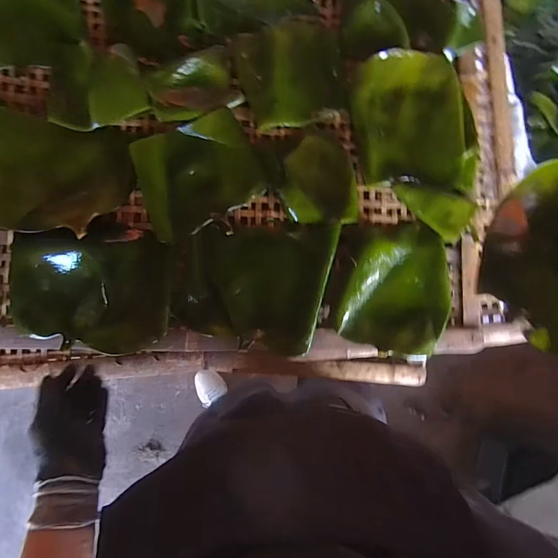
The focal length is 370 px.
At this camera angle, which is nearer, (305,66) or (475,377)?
(305,66)

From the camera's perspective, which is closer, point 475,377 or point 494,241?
point 494,241

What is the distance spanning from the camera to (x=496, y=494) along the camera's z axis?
1396 mm

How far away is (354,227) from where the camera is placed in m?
0.596

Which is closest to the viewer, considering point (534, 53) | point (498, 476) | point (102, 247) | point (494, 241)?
point (494, 241)

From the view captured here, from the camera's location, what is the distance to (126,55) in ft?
1.884

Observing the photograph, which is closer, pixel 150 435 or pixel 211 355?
pixel 211 355

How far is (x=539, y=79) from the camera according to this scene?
1190 mm

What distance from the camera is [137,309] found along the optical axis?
57.4 cm

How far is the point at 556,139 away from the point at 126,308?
1.330 metres

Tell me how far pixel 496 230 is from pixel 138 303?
507mm

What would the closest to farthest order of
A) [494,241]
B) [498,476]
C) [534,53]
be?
[494,241] → [534,53] → [498,476]

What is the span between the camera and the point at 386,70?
0.616 m

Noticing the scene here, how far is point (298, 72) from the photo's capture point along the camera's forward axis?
2.021 feet

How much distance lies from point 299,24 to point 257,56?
89 millimetres

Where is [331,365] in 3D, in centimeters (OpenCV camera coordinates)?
(9.6, 15.9, 67.7)

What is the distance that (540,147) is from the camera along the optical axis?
1.184 metres

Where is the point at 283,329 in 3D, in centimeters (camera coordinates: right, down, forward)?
(0.7, 7.6, 55.8)

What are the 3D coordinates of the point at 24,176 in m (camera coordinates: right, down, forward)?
(-0.391, -0.157, 0.567)

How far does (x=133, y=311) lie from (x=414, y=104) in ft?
1.845

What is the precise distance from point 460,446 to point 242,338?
1.356 m

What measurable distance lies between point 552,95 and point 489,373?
3.235 feet

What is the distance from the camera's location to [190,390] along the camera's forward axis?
4.610ft
